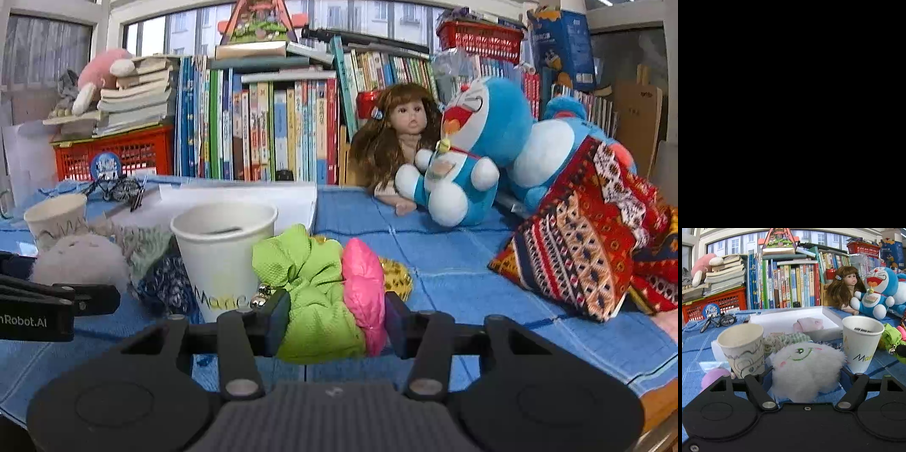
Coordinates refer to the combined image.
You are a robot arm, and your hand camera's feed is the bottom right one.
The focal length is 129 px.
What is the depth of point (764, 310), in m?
0.541
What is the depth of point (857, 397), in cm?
6.5
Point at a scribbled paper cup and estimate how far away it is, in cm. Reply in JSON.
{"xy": [743, 348], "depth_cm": 15.1}
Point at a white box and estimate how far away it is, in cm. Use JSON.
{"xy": [829, 314], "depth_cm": 45.4}
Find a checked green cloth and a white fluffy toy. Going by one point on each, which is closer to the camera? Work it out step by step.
Checked green cloth: at (787, 338), depth ≈ 23.9 cm
White fluffy toy: at (806, 362), depth ≈ 12.9 cm
Depths: 12.9 < 23.9
Closer to the camera: white fluffy toy
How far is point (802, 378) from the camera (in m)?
0.119
